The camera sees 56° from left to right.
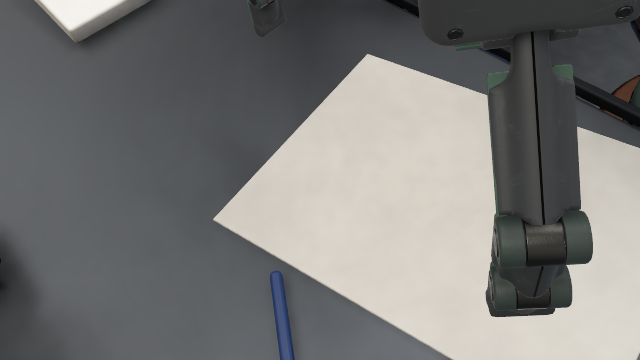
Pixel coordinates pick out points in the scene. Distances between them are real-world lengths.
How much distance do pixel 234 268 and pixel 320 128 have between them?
18.5 centimetres

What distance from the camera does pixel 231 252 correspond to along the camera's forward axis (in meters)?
0.57

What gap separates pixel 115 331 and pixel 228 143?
231 mm

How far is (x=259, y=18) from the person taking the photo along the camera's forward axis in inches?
17.98

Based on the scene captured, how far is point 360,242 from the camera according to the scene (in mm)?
553

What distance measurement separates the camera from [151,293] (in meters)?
0.56

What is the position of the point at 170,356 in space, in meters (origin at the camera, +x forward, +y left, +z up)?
(0.513, 0.128, -0.151)

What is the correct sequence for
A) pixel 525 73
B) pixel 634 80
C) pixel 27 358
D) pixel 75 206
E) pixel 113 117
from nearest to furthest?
pixel 525 73 → pixel 27 358 → pixel 75 206 → pixel 113 117 → pixel 634 80

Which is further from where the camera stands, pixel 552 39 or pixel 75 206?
pixel 75 206

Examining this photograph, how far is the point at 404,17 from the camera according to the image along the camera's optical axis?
2.478ft

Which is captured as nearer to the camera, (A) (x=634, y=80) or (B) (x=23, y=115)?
(B) (x=23, y=115)

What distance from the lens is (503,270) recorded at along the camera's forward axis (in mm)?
203

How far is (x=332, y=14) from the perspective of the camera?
78.1cm

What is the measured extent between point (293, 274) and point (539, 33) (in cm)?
41.0

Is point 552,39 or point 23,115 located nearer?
point 552,39

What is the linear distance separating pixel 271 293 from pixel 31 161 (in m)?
0.35

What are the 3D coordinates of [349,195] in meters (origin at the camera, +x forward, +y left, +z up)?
(0.589, -0.029, -0.015)

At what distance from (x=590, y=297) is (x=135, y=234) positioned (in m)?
0.42

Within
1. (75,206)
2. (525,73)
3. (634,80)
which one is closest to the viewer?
(525,73)

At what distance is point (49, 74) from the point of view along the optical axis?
0.79m

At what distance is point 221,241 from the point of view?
58.1cm

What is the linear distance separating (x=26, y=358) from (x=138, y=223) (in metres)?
0.16

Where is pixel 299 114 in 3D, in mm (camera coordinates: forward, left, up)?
(674, 23, 74)
